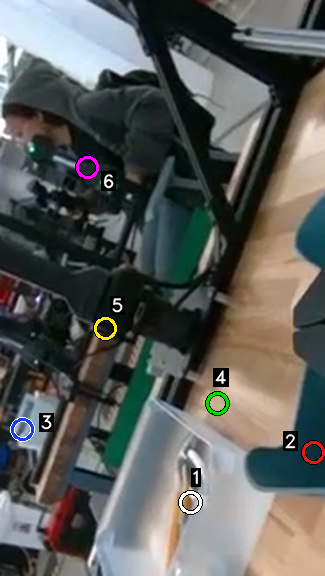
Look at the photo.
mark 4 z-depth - 65 centimetres
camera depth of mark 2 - 37 centimetres
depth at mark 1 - 59 centimetres
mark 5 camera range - 74 centimetres
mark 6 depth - 192 centimetres
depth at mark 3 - 202 centimetres
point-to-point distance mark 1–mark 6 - 149 centimetres
